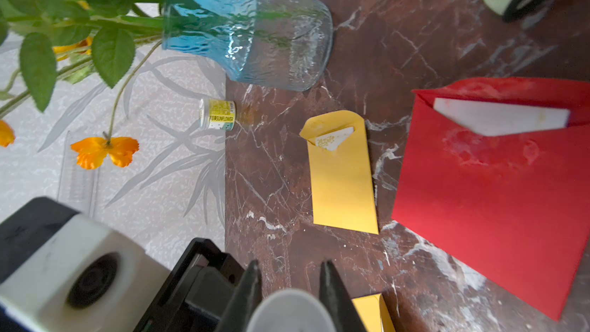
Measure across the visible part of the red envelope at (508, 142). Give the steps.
Physical span ≈ 12.2 cm
Edge pixels: (466, 263), (532, 78)
Span in the image = √((532 - 466)² + (263 - 78)²) = 196 px
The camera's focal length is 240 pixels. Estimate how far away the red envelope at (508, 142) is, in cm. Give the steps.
Depth = focal length · physical span / span in the image = 240 · 12.2 / 196 = 14.9 cm
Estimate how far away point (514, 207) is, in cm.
14.9
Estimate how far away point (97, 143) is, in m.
0.32
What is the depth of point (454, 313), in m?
0.18
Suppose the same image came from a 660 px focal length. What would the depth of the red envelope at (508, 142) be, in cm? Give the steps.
Depth = focal length · physical span / span in the image = 660 · 12.2 / 196 = 41.1 cm
